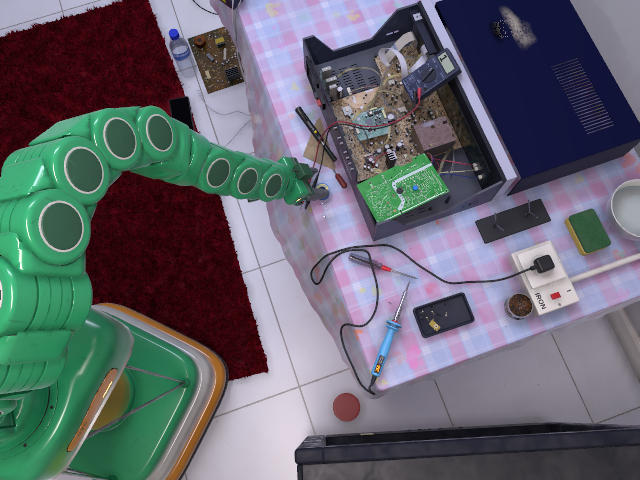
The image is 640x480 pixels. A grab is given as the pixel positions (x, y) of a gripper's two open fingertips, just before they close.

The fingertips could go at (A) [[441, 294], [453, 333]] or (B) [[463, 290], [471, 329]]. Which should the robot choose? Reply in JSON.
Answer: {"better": "A", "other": "slips"}

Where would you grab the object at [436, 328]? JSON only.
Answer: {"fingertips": [[438, 295], [448, 334]]}

